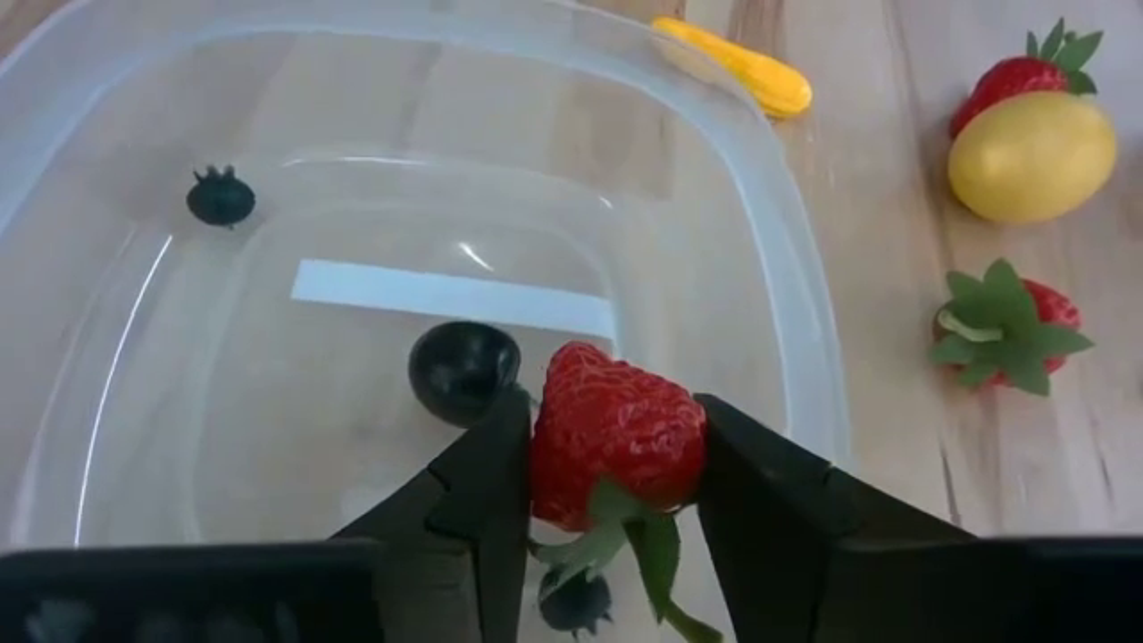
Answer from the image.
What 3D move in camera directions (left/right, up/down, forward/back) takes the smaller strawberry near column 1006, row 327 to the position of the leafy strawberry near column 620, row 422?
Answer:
left 4.6 inches, down 0.6 inches, back 2.8 inches
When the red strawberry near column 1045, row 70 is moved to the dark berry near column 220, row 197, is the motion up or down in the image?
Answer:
down
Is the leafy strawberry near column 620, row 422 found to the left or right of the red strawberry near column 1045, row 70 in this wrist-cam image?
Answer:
left
